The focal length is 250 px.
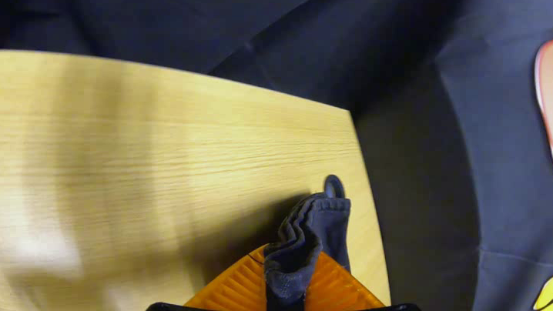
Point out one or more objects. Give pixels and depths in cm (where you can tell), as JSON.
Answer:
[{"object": "jeans", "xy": [309, 236]}, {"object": "table", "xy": [108, 160], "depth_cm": 11.4}]

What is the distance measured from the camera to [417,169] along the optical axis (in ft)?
1.051

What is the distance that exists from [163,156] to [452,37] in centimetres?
38.6

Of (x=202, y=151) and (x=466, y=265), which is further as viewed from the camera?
(x=466, y=265)

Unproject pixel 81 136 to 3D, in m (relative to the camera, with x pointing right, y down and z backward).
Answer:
(-0.106, -0.011, -0.102)

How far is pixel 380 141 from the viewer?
0.367m

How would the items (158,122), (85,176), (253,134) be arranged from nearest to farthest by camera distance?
1. (85,176)
2. (158,122)
3. (253,134)

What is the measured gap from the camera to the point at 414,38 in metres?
0.290

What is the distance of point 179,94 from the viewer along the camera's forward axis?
161 mm

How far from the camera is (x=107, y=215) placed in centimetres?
10.5

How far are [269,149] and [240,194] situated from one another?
6.0 cm

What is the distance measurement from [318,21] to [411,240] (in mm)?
461

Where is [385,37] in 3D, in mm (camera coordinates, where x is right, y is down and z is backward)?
(172, -215, -325)

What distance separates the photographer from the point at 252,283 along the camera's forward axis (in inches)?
4.01

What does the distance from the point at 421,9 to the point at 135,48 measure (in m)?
0.545

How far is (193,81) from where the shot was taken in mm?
174

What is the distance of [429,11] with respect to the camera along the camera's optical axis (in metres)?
0.261

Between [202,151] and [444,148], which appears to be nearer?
[202,151]
